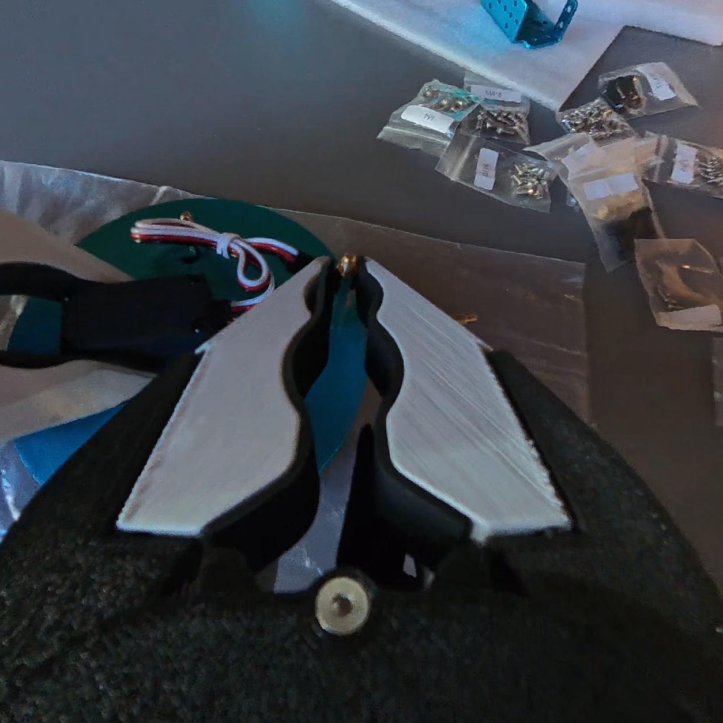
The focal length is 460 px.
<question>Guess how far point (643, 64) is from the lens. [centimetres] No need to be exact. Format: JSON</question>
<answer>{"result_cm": 28}</answer>
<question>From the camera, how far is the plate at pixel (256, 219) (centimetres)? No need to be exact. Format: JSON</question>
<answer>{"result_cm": 18}</answer>
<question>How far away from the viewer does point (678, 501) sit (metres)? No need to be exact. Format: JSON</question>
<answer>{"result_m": 0.20}</answer>
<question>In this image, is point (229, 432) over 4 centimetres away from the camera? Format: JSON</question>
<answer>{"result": true}</answer>
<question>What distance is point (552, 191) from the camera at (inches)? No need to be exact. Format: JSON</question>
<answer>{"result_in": 10}</answer>
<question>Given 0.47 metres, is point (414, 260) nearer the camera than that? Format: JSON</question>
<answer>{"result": true}</answer>
